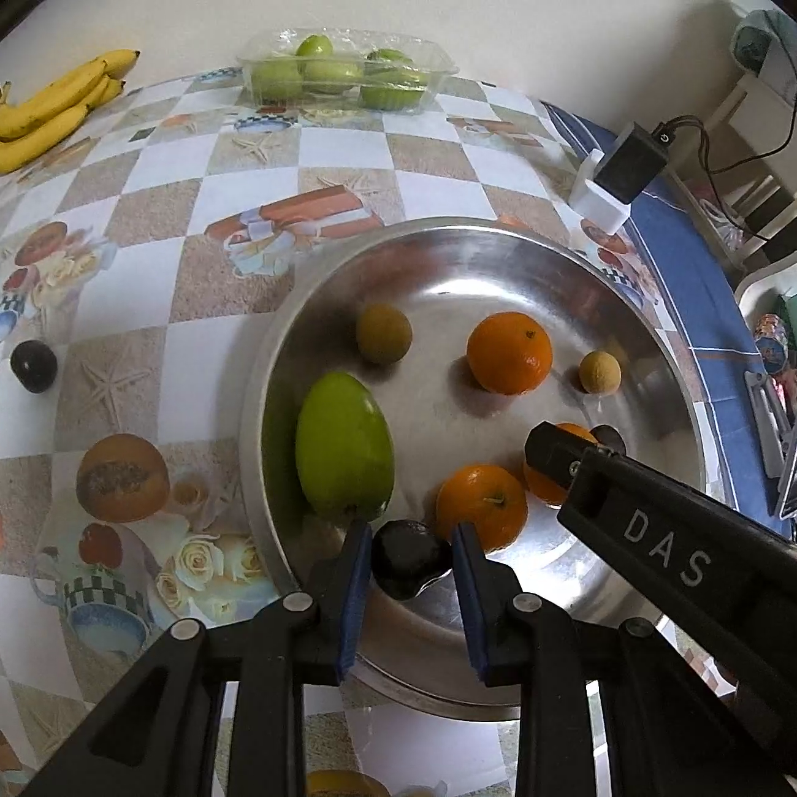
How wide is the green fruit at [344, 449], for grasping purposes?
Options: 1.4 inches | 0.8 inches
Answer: 1.4 inches
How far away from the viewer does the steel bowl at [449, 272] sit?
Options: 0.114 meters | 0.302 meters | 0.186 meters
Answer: 0.186 meters
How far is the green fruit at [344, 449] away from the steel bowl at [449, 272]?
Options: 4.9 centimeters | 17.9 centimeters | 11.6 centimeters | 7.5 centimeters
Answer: 11.6 centimeters
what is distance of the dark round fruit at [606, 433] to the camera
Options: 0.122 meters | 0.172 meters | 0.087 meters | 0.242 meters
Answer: 0.172 meters
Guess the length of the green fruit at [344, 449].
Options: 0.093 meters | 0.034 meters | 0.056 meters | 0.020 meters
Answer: 0.056 meters
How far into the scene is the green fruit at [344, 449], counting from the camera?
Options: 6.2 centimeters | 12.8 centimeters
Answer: 12.8 centimeters
